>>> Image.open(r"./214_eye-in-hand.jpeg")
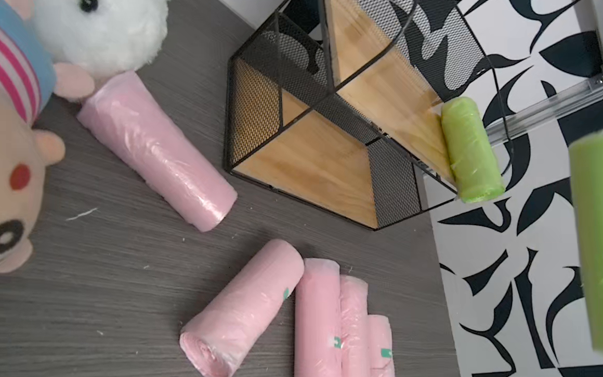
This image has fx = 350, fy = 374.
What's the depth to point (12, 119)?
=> 19.5 cm
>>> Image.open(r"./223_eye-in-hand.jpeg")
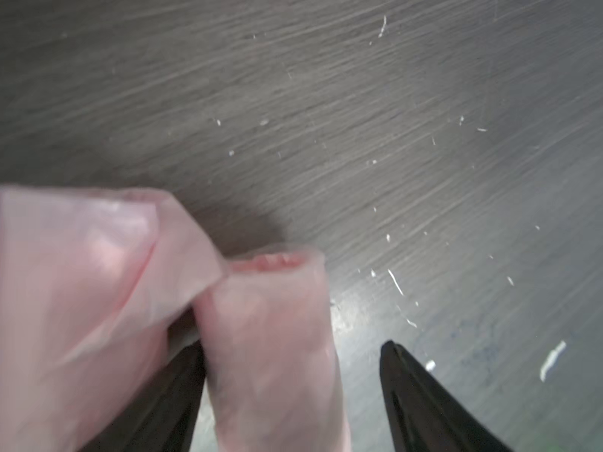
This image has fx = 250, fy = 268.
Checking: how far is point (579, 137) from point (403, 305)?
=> 18.5 cm
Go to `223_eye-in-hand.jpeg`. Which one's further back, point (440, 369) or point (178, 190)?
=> Point (440, 369)
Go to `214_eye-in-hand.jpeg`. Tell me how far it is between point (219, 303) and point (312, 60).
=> 47.0 cm
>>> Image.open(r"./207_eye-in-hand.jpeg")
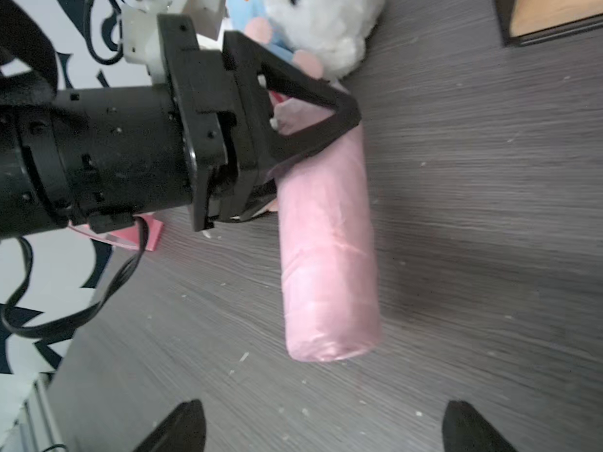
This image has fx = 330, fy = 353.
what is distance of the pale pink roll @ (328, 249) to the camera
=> 15.9 cm
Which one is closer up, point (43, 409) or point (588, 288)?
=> Point (588, 288)
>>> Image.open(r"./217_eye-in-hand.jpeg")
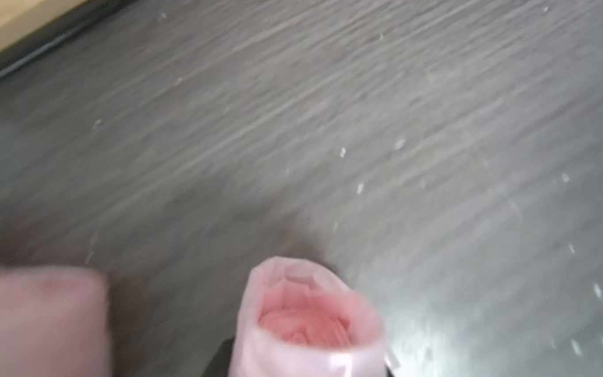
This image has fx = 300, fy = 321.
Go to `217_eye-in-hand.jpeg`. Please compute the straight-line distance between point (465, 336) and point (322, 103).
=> 9.4 cm
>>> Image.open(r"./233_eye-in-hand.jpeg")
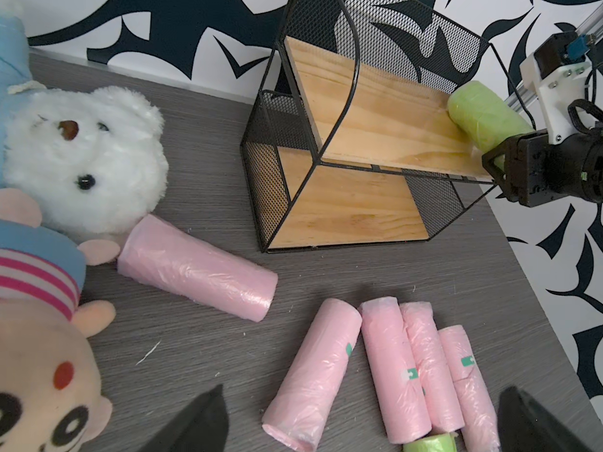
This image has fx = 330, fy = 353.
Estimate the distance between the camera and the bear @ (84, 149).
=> 27.8 cm
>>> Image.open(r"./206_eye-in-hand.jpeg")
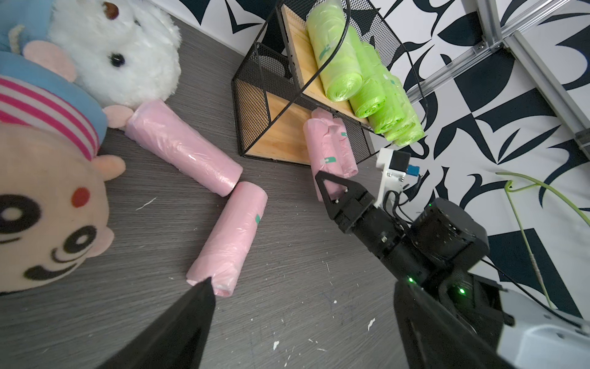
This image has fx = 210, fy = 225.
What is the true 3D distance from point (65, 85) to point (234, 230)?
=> 19.9 cm
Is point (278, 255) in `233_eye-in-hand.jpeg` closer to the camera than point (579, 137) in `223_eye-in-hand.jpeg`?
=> No
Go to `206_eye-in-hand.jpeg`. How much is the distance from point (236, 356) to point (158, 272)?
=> 13.3 cm
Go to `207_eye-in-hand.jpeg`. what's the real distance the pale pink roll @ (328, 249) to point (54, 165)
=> 11.8 cm
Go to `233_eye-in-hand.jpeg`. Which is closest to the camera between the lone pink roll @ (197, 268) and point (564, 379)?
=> The lone pink roll @ (197, 268)
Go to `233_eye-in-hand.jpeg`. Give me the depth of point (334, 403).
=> 35.2 cm
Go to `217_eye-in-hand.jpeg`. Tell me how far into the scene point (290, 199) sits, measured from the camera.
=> 10.6 cm
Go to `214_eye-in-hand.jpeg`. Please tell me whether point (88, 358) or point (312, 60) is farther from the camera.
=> Point (312, 60)
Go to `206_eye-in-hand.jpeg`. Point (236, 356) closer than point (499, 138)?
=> Yes
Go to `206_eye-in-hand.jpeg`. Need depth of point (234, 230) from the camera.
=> 25.9 cm
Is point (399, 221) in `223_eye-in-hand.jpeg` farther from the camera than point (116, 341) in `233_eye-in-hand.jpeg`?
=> No
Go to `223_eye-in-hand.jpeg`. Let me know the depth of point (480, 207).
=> 16.6 cm
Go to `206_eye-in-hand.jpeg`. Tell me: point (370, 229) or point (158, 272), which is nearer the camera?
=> Point (158, 272)
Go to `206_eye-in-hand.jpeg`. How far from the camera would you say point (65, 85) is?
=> 17.6 cm
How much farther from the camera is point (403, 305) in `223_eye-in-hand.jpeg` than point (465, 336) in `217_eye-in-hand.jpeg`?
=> 4.1 cm
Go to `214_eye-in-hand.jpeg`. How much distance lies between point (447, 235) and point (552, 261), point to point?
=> 22.6 cm
